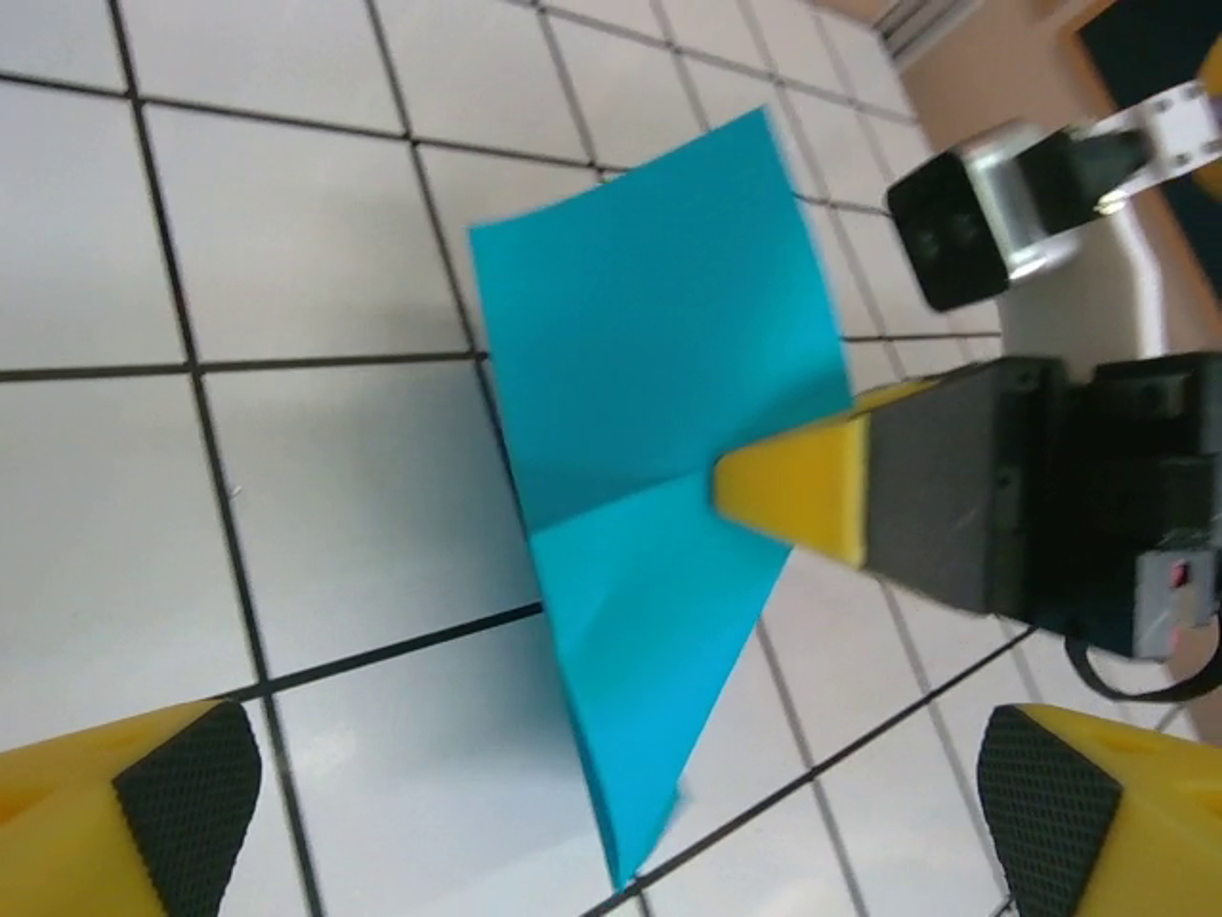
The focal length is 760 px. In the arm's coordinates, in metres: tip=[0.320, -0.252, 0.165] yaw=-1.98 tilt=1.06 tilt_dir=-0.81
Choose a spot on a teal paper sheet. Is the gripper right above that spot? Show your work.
Teal paper sheet: pixel (663, 335)
Spot straight below the gripper: (289, 793)
Offset right in the image: about 0.047 m
Offset up in the image: about 0.109 m
Image right, in the arm's axes = (cos(yaw), sin(yaw)) = (cos(-1.98), sin(-1.98)) = (-0.398, -0.917)
Image up, in the arm's axes = (-sin(yaw), cos(yaw)) = (0.917, -0.398)
Move = offset right * image right + offset up * image up = 0.047 * (-0.398, -0.917) + 0.109 * (0.917, -0.398) = (0.081, -0.086) m
Target = tip + move = (0.320, -0.252) + (0.081, -0.086) = (0.401, -0.338) m
Length of the move = sqrt(0.081^2 + (-0.086)^2) = 0.118 m
Lined up (within 0.02 m)? 0.118 >= 0.02, so no
